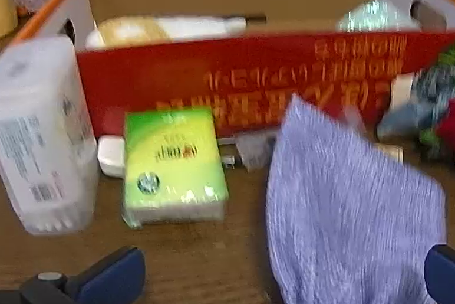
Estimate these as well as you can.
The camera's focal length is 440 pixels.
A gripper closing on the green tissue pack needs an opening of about 48 mm.
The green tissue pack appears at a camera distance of 205 mm.
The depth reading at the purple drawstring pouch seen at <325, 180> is 198 mm.
